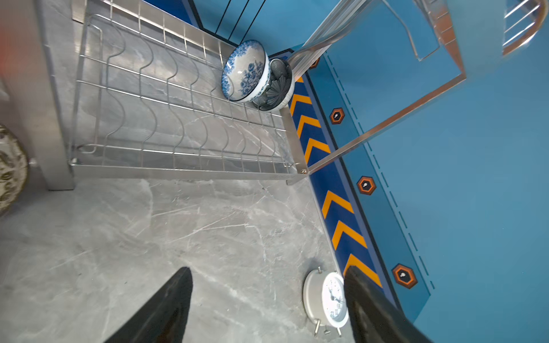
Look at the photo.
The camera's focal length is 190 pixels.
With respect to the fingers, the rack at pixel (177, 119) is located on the left.
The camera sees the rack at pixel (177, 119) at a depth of 0.347 m.
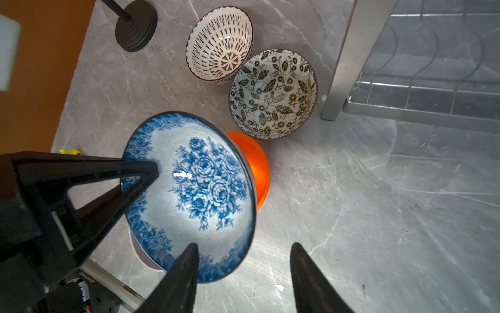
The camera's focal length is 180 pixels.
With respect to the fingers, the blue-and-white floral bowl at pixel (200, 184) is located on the left.
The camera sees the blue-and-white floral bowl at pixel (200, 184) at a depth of 0.167 m.
